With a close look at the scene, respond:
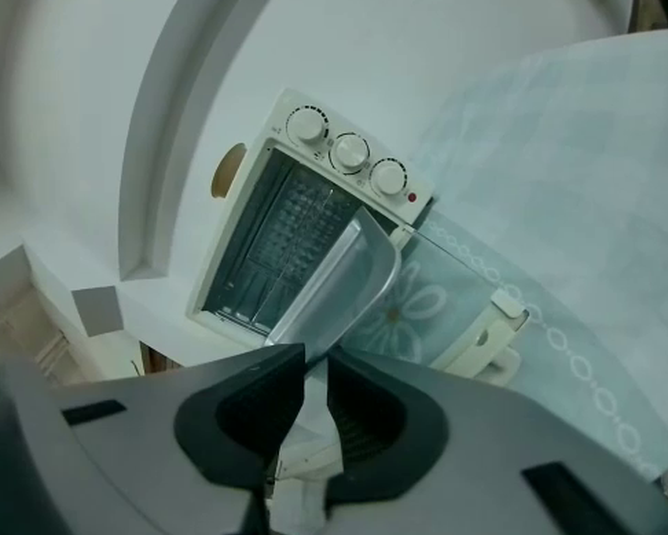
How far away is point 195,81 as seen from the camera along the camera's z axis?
0.414m

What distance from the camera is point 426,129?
0.460 meters

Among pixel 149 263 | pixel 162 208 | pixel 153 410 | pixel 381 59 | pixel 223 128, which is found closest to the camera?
pixel 153 410

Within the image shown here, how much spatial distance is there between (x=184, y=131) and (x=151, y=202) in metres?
0.300

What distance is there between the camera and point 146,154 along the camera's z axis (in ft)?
1.432

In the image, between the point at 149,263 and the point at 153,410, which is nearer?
the point at 153,410

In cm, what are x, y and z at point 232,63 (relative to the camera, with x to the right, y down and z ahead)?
(-28.7, -58.7, 39.4)

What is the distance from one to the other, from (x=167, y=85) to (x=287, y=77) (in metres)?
0.350

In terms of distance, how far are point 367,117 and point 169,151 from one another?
2.183 ft

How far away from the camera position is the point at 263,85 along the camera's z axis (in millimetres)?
432

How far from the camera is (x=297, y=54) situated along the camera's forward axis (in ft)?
1.254

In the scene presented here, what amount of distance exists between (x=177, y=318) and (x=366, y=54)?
1.164 meters

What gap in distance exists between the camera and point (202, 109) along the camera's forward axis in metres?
0.465

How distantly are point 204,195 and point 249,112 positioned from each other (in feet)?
1.048

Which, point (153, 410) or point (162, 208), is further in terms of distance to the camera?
point (162, 208)

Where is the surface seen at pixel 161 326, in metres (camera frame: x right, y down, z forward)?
(-0.824, 0.309, 0.810)

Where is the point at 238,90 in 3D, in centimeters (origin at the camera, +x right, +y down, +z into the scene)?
(-27.3, -51.1, 43.8)

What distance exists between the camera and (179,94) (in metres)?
0.396

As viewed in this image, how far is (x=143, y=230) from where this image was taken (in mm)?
625

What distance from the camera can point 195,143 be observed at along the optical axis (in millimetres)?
520

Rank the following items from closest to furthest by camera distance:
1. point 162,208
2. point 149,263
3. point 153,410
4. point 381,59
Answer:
1. point 153,410
2. point 381,59
3. point 162,208
4. point 149,263

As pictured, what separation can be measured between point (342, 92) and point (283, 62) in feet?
0.627
